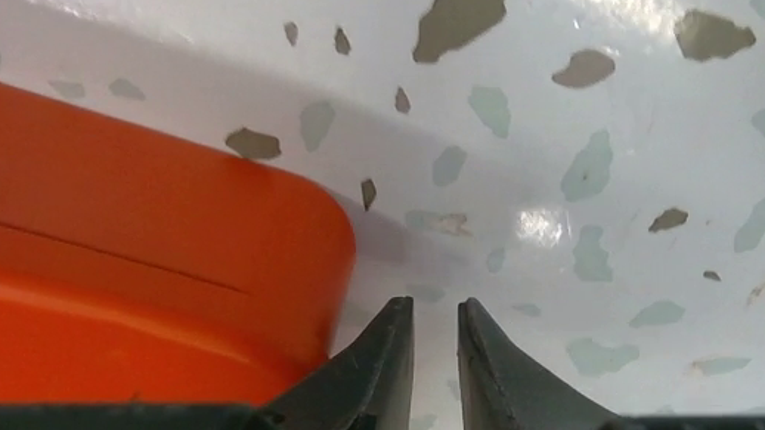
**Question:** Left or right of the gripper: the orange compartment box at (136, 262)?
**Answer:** left

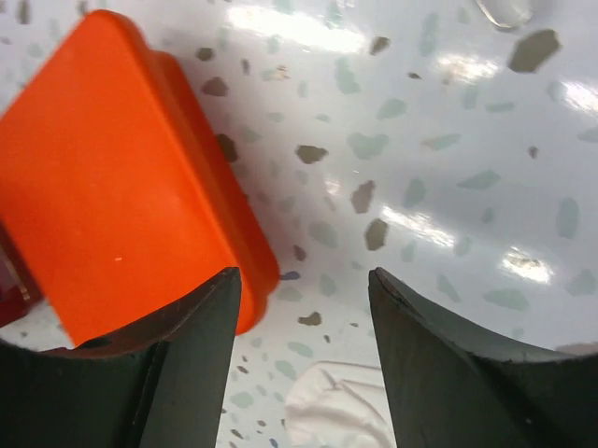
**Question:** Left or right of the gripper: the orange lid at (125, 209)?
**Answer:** left

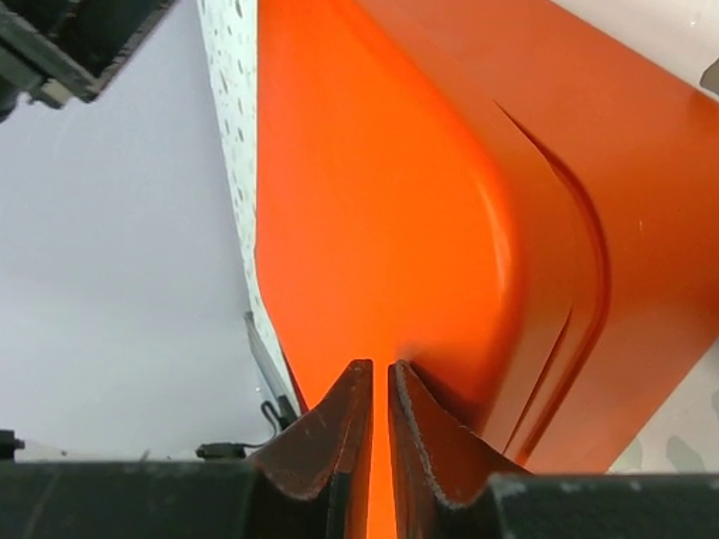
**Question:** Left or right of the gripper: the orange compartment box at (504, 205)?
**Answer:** right

